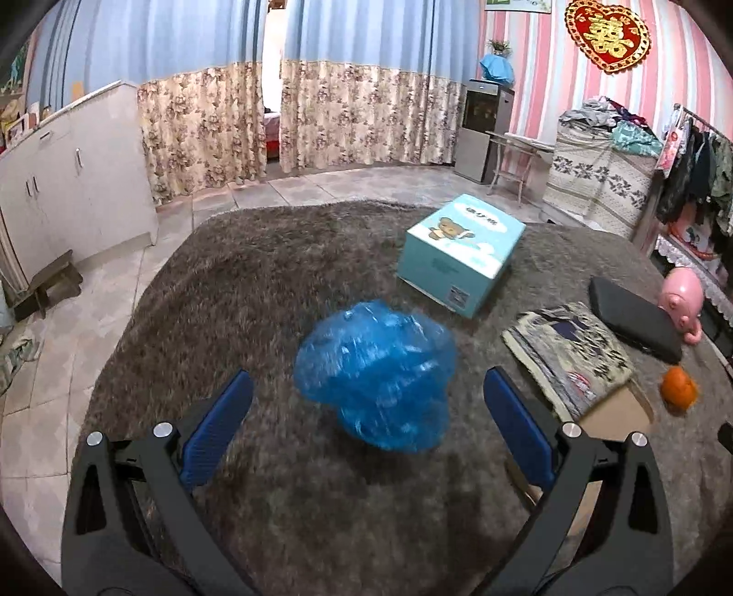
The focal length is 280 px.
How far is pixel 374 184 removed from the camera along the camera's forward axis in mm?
2013

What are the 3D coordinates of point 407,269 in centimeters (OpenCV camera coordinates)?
(3.2, -1.7, 21.8)

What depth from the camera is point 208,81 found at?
127.2 centimetres

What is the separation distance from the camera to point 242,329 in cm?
17.4

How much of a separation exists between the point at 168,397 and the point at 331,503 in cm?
10.8

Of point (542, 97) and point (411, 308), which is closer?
point (411, 308)

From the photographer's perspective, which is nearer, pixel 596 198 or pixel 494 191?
pixel 596 198

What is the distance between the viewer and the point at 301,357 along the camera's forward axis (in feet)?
0.39

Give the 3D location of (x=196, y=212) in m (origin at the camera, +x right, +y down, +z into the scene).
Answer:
(-1.093, -0.506, 1.537)

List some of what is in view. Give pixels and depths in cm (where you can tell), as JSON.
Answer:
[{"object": "teal tissue box", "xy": [461, 252], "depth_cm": 18.9}, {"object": "peel", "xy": [678, 388]}, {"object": "shaggy grey rug", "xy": [284, 284], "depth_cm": 21.0}, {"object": "crumpled blue plastic bag", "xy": [378, 374], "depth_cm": 10.5}, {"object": "patterned pouch", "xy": [568, 353], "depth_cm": 16.3}]

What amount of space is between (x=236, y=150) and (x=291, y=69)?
72.3cm

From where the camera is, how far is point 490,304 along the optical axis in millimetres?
216

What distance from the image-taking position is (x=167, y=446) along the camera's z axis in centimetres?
5.4

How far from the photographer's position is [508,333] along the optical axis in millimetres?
189

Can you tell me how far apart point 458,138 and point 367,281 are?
2.83 metres

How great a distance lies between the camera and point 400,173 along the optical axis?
2.33 meters

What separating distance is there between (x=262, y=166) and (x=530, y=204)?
2.23 m

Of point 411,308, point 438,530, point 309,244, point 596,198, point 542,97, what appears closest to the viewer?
point 438,530
